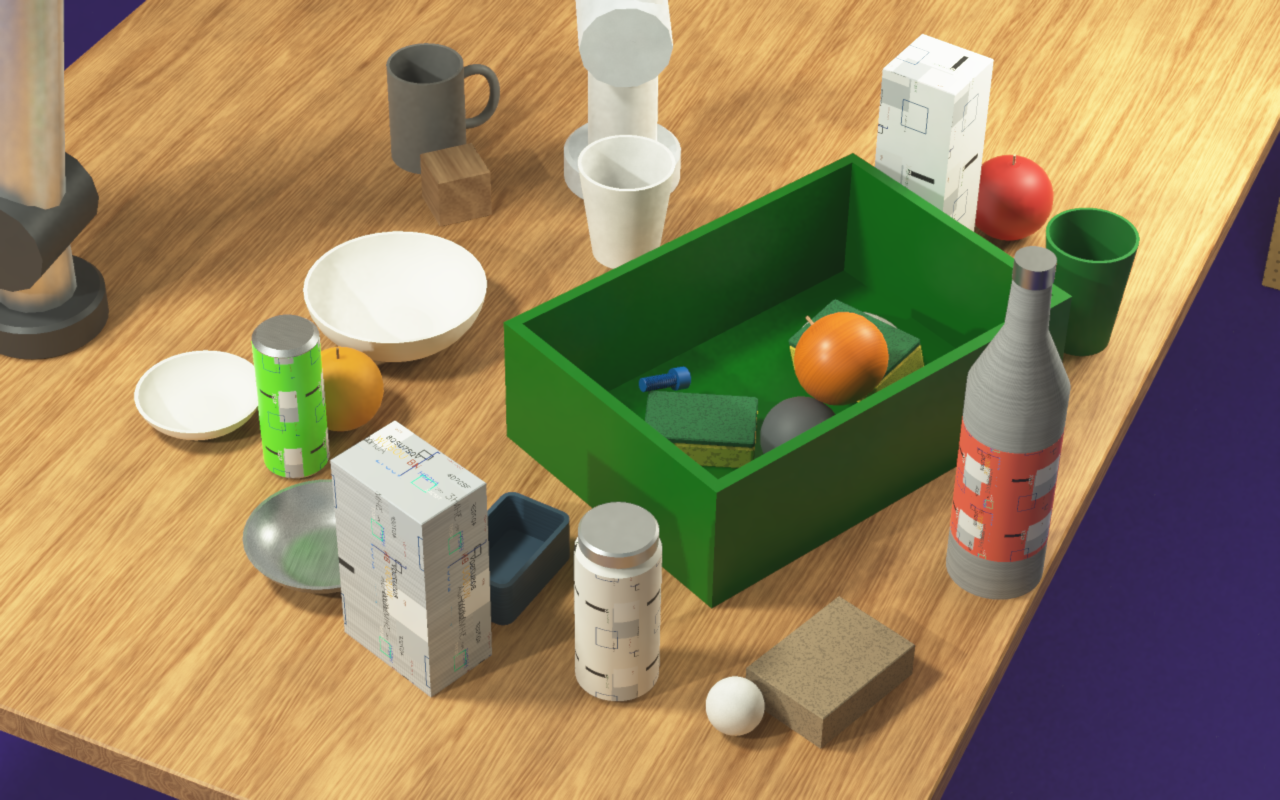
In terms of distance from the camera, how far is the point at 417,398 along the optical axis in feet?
7.363

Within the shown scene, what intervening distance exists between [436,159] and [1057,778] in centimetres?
100.2

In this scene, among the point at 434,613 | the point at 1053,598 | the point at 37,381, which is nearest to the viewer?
the point at 434,613

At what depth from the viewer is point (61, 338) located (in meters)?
2.266

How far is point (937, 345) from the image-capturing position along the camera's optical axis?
2.302 metres

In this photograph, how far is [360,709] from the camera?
1971 mm

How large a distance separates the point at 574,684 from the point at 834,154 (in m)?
0.731

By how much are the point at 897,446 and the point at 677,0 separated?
0.783 m

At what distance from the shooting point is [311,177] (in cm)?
248.7

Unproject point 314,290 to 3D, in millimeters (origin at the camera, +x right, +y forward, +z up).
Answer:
(-279, 2295, 94)

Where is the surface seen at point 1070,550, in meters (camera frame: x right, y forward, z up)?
(0.508, 3.158, -0.178)

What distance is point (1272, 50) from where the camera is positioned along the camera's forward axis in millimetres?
2675

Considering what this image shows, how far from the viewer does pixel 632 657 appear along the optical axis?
1946 mm

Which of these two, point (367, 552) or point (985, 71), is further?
point (985, 71)

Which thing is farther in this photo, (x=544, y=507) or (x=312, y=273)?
(x=312, y=273)

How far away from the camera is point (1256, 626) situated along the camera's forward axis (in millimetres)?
3065

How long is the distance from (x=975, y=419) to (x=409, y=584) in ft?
1.420
